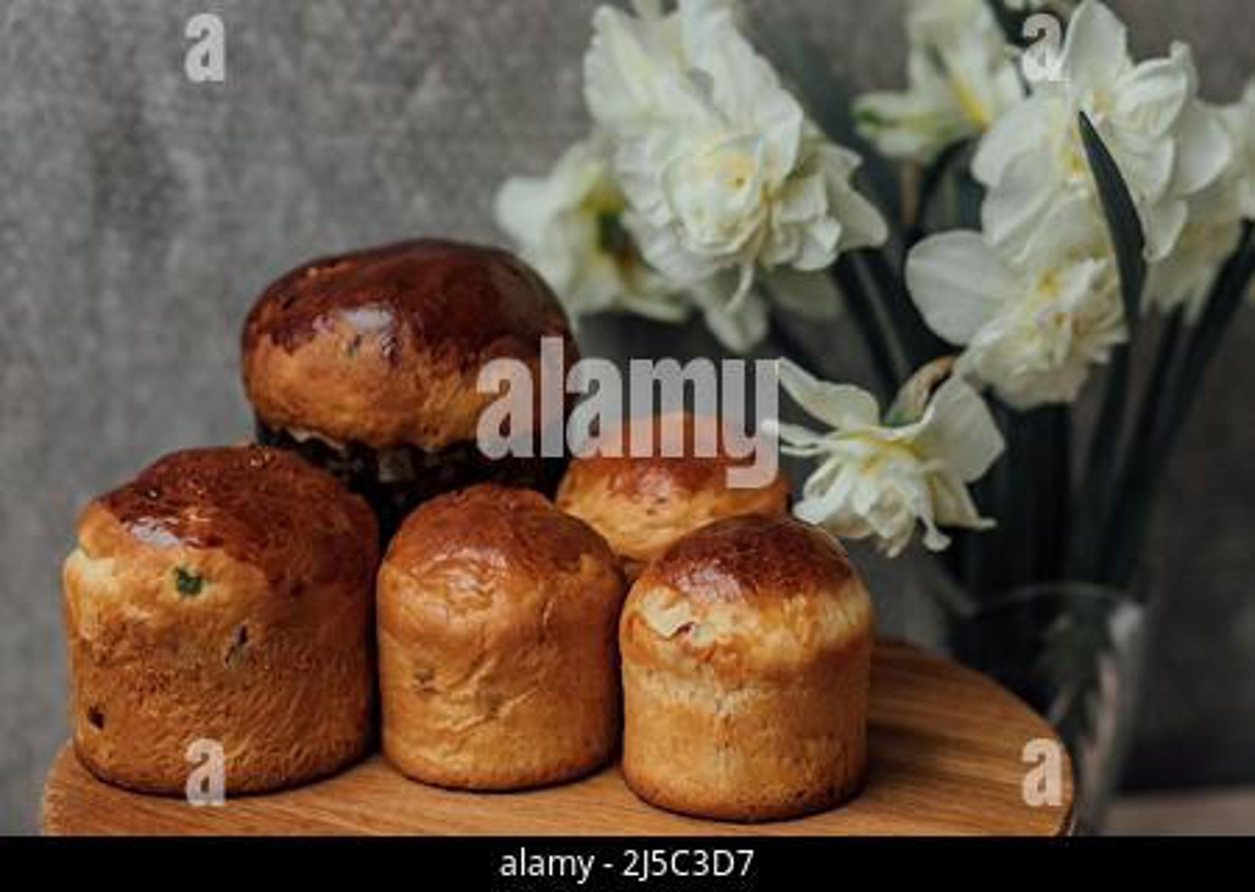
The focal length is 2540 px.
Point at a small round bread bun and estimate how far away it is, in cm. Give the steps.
Location: (221, 623)
Edges: (177, 793), (269, 450)
Span in pixels = √((269 - 177)² + (793 - 450)²) = 355 px
True span ≈ 10.0 cm
Depth = focal length · true span / span in pixels = 2540 · 10.0 / 355 = 71.5 cm
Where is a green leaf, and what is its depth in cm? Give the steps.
Location: (1116, 374)
Edges: (1089, 118), (1100, 575)
Span in pixels = √((1100 - 1089)² + (575 - 118)²) = 457 px
True span ≈ 16.3 cm
Depth = focal length · true span / span in pixels = 2540 · 16.3 / 457 = 90.6 cm
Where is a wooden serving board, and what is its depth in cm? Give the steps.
Location: (899, 795)
Edges: (46, 829), (1066, 770)
Span in pixels = √((1066 - 46)² + (829 - 770)²) = 1022 px
True span ≈ 29.3 cm
Depth = focal length · true span / span in pixels = 2540 · 29.3 / 1022 = 72.8 cm
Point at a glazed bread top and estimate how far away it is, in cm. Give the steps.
Location: (394, 341)
Edges: (244, 374), (559, 305)
Span in pixels = √((559 - 244)² + (374 - 305)²) = 322 px
True span ≈ 9.7 cm
Depth = focal length · true span / span in pixels = 2540 · 9.7 / 322 = 76.5 cm
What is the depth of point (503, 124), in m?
0.934
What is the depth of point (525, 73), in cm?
93.1
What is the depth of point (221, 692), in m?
0.715
